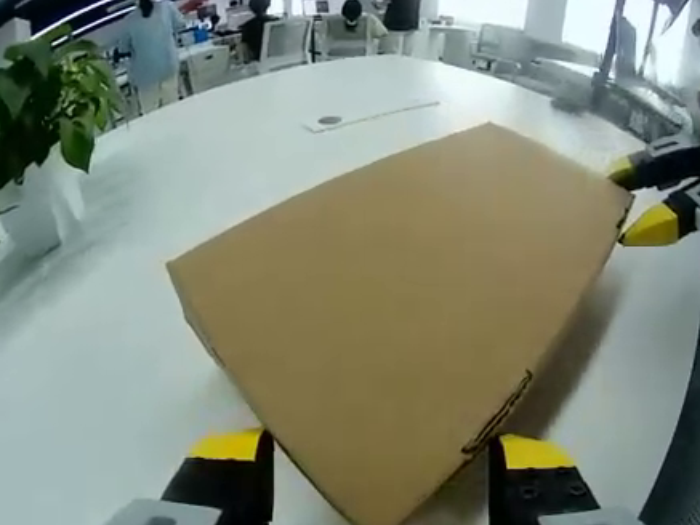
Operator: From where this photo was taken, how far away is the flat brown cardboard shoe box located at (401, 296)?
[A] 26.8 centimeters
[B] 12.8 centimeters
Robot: [B]
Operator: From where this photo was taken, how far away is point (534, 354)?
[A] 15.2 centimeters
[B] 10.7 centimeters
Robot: [B]
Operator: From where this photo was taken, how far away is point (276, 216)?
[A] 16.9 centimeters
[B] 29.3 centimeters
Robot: [A]
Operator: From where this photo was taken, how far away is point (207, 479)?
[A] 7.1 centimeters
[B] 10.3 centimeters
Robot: [A]
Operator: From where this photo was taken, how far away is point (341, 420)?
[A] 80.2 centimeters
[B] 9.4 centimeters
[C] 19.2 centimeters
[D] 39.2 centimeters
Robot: [B]
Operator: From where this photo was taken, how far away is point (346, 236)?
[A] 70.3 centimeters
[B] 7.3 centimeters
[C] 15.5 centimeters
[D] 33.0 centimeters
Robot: [C]
